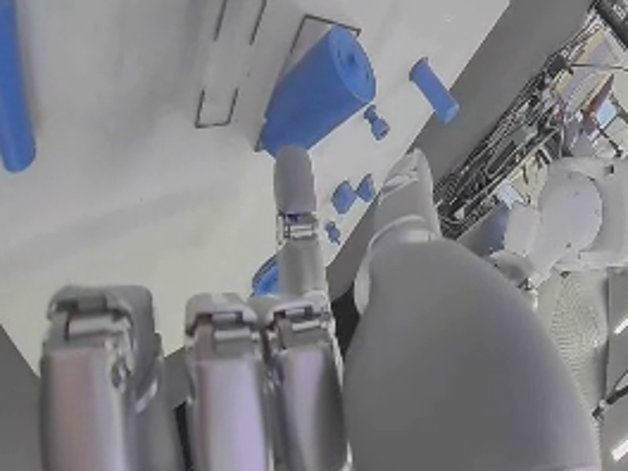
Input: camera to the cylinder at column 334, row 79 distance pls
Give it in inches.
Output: 5.2
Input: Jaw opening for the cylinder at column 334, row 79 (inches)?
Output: 1.2
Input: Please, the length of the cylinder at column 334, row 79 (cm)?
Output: 6.8
